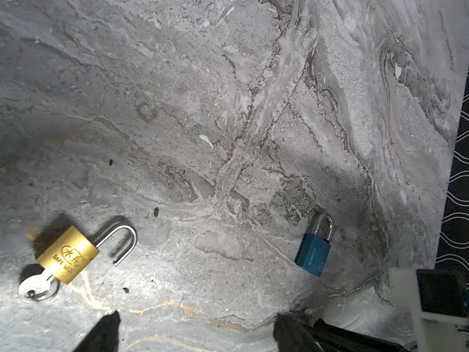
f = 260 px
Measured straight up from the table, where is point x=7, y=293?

0 millimeters

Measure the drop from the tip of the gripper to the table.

92 millimeters

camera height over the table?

166 millimeters

